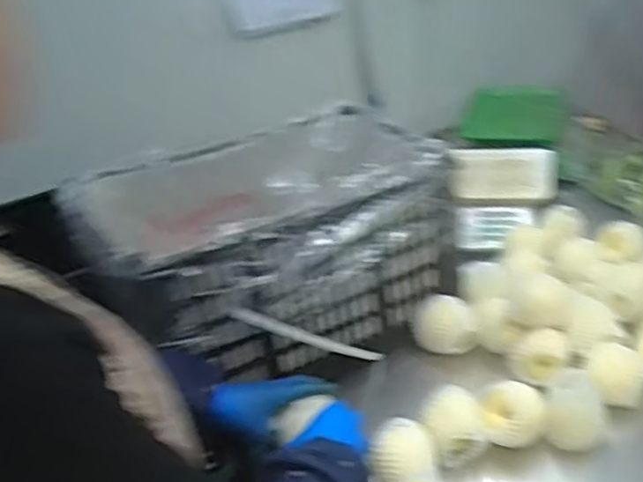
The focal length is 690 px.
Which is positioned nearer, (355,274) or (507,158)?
(355,274)

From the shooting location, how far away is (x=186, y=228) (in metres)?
1.213

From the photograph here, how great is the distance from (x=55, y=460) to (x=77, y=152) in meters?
1.017

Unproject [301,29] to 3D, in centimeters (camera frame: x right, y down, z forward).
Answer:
(-2.6, -43.4, 156.3)

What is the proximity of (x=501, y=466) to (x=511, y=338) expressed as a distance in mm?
214

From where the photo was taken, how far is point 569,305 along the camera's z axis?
92.3cm

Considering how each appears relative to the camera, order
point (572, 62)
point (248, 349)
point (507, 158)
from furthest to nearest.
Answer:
point (572, 62)
point (507, 158)
point (248, 349)

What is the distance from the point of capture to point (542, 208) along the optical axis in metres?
1.235

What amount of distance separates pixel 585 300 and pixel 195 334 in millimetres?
530

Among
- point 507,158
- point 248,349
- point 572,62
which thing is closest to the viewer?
point 248,349

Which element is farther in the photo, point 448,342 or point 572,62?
point 572,62

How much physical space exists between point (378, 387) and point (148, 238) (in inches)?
17.09

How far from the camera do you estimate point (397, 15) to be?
1.607 meters

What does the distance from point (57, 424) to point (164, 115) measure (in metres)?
1.112

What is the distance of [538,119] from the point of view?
1.547m

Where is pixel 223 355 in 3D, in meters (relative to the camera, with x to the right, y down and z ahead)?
(-0.128, 0.161, 0.965)

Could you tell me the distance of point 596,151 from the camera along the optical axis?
1.552 metres

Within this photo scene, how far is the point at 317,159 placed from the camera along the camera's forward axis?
1.227 meters

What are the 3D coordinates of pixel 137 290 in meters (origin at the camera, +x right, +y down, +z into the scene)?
(-0.216, 0.066, 0.890)

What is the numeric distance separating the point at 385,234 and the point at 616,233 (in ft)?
1.343

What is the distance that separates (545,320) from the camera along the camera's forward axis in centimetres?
95.5

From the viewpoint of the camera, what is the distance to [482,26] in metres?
1.666
